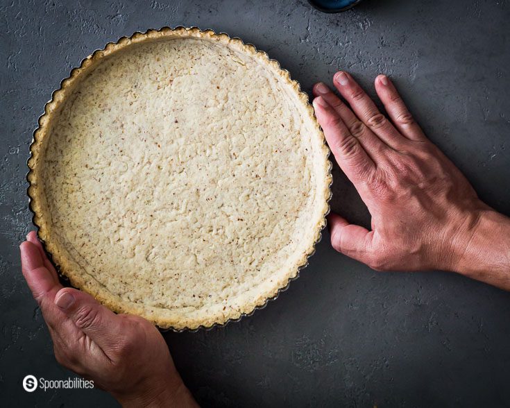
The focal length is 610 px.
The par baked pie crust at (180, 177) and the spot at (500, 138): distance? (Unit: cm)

The distance is about 27.9 cm.

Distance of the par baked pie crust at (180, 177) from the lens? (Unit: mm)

498 mm.

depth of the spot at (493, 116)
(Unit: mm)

The camera is 527 mm from the spot at (493, 116).

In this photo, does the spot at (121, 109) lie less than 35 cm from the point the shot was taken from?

No.

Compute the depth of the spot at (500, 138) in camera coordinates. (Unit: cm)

Around 52.8 cm.

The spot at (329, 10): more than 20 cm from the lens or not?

Yes.

